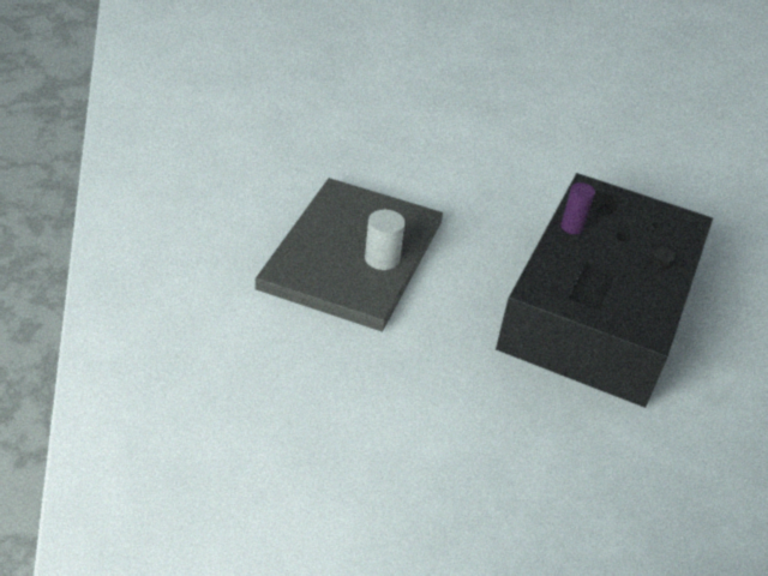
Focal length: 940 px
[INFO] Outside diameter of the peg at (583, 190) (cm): 1.8
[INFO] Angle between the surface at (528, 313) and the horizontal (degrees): 90
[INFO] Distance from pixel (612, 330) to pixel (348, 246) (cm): 21.9
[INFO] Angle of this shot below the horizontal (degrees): 43
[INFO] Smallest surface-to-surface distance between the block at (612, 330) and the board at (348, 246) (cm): 8.1
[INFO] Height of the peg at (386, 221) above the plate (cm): 3.7
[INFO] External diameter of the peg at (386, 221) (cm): 2.7
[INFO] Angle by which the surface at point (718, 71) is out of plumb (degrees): 90
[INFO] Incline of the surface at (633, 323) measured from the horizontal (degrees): 0
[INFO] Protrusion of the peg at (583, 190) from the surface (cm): 3.5
